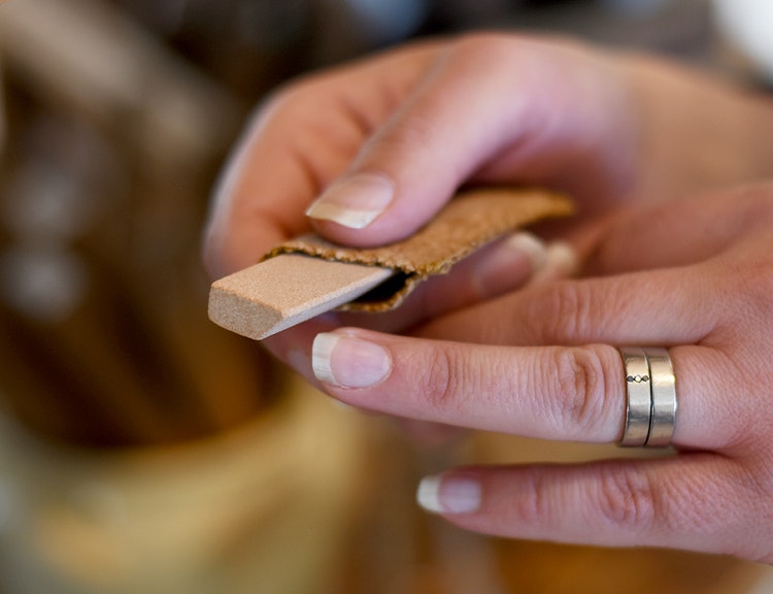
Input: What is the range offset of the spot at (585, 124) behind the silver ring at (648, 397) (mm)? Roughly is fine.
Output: ~97 millimetres
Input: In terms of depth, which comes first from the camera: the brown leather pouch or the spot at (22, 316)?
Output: the brown leather pouch
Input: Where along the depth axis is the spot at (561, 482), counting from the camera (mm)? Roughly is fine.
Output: ~219 millimetres
